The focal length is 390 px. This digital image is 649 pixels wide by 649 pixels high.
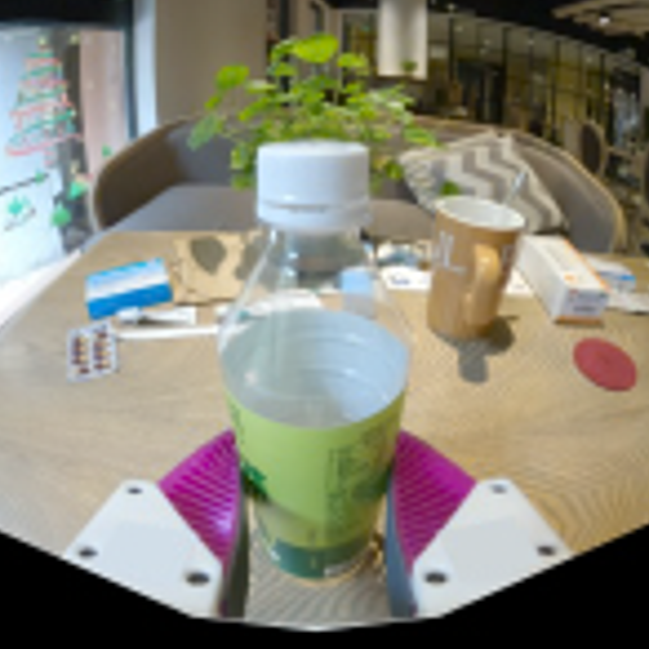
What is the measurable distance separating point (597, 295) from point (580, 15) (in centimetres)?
627.0

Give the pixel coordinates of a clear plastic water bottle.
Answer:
(313, 228)

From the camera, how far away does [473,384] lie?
1.090ft

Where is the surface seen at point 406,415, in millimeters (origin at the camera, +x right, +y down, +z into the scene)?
(66, 75, 305)

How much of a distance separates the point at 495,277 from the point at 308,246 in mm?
247

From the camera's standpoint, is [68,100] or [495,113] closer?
[68,100]

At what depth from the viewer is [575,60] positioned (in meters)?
4.156

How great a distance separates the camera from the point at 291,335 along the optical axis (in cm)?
9.1

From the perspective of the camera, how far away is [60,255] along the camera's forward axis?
1171 millimetres

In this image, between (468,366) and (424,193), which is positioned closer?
(468,366)

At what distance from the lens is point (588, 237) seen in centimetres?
109.4

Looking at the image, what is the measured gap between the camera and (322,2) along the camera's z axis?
160.92 inches

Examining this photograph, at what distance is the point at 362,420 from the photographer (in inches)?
3.82

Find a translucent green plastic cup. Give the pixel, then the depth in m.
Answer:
[313, 433], 0.096 m

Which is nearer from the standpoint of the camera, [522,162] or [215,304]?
[215,304]

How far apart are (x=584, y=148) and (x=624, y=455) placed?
310.7cm

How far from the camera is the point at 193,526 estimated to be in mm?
84

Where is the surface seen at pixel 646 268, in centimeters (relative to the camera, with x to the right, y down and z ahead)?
(63.8, -8.4, 55.6)

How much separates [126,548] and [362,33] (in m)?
6.844
